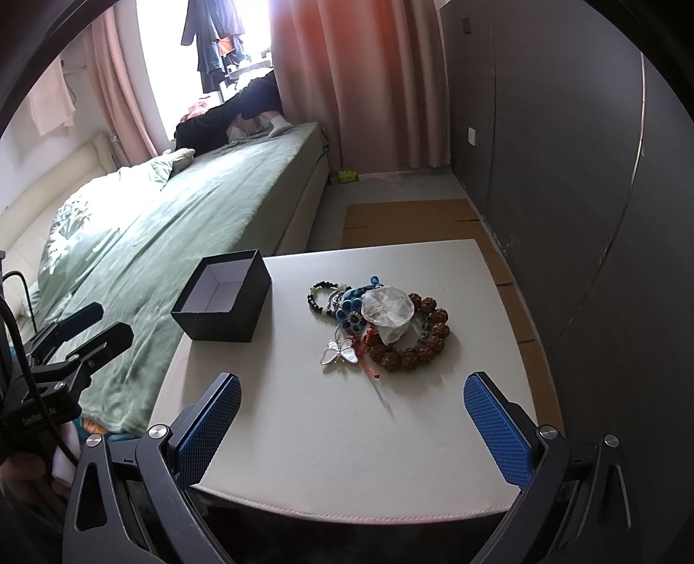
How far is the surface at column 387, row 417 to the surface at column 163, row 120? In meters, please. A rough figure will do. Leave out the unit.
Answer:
2.41
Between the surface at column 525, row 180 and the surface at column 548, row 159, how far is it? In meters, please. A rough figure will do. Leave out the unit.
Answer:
0.17
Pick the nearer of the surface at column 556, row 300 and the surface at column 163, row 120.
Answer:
surface at column 556, row 300
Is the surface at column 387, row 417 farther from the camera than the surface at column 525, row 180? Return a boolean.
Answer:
False
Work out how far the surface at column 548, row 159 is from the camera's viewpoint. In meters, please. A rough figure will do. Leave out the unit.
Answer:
0.53
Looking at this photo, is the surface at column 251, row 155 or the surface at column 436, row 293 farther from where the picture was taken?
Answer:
surface at column 251, row 155
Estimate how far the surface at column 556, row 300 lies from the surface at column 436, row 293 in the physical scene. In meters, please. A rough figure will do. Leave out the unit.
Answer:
0.57
